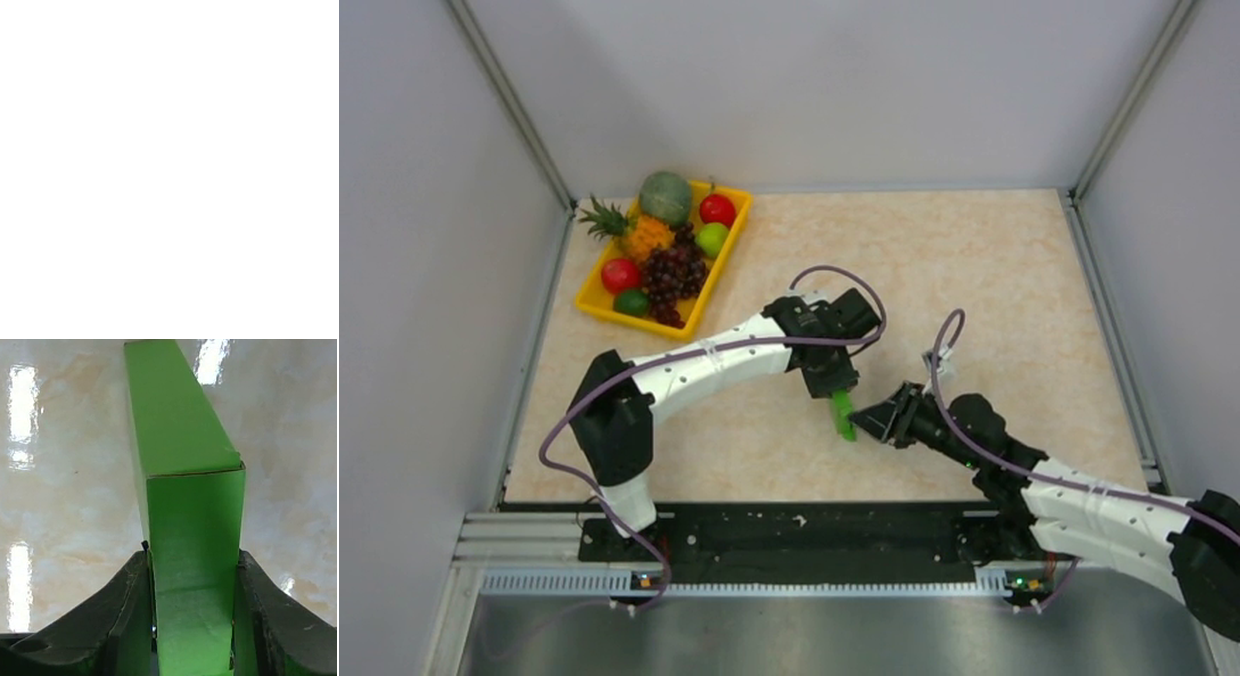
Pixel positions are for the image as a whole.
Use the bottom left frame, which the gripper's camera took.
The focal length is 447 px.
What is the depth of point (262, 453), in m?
0.26
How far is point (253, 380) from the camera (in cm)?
23.4
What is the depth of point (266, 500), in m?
0.28
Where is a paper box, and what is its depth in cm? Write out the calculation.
Pixel: (182, 491)
Opposite edges: (143, 524), (242, 516)
Apparent size = √((242 − 143)² + (524 − 516)²) = 99 px
Real size ≈ 2.5 cm
Depth = focal length × real size / apparent size = 447 × 2.5 / 99 = 11.3 cm
